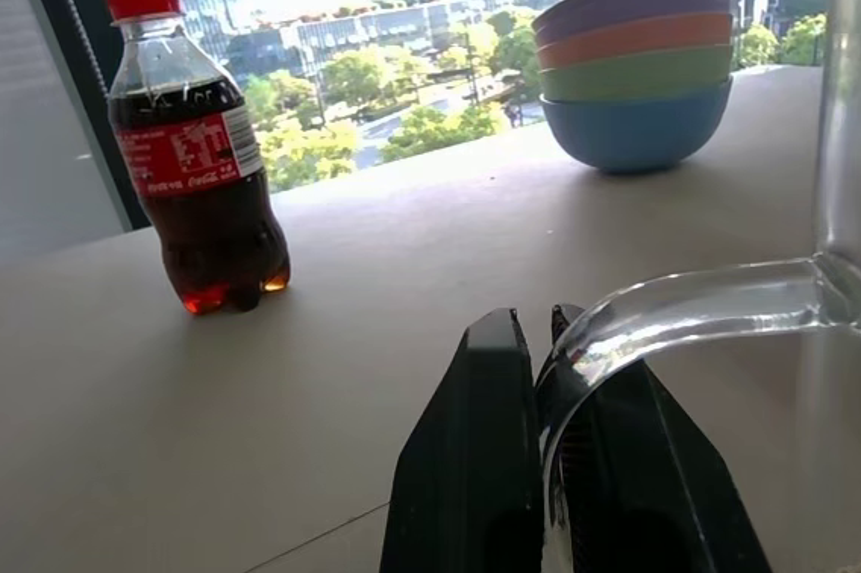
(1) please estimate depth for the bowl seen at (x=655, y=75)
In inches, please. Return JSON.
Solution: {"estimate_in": 14.2}
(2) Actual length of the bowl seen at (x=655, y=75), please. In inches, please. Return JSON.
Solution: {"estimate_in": 4.8}
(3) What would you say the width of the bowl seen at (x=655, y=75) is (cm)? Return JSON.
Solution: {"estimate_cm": 2.5}
